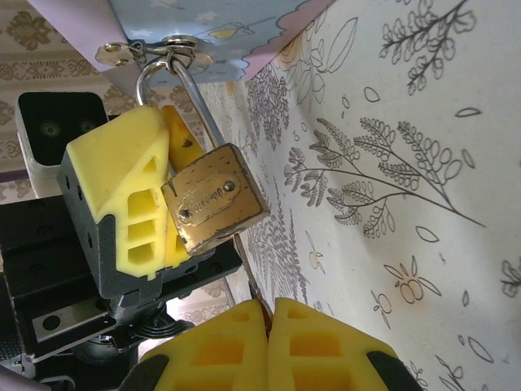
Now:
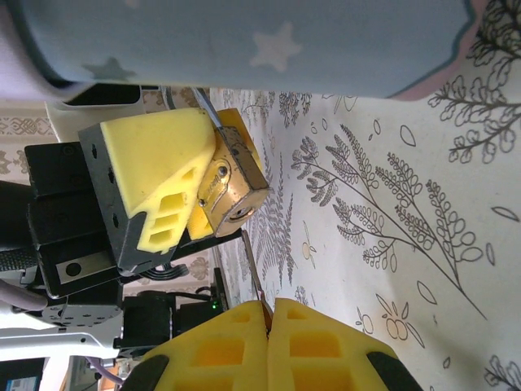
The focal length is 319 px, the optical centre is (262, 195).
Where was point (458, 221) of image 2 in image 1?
[433, 144]
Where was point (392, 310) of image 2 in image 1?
[402, 273]
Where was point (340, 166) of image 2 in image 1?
[325, 157]
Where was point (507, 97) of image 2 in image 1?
[437, 13]
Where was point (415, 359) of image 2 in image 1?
[437, 314]
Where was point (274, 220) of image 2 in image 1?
[280, 246]
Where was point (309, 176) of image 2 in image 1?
[301, 183]
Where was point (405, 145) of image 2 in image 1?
[372, 103]
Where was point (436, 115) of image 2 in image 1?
[389, 62]
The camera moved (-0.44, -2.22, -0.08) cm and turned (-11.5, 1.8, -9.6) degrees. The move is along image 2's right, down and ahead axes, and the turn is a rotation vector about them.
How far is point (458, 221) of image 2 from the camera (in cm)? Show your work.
In image 1: (433, 144)
Lens distortion: small
Without the rotation = (433, 144) rotated by (11.5, -1.8, 9.6) degrees = (439, 107)
Parallax in y = 107 - 221 = -114 px
Pixels from centre = 107 - 195 = -88 px
Depth = (focal length * move down - pixels from centre * move ahead) / parallax = (319 * (-2.22) - (-88) * (-0.08)) / (-114) = (-708.18 - 7.04) / (-114) = -715.22 / (-114) = 6.3 cm
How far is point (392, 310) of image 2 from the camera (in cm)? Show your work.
In image 1: (402, 273)
Lens distortion: small
Without the rotation = (402, 273) rotated by (11.5, -1.8, 9.6) degrees = (377, 227)
Parallax in y = 227 - 310 = -83 px
Pixels from centre = 227 - 195 = 32 px
Depth = (focal length * move down - pixels from centre * move ahead) / parallax = (319 * (-2.22) - 32 * (-0.08)) / (-83) = (-708.18 - (-2.56)) / (-83) = -705.62 / (-83) = 8.5 cm
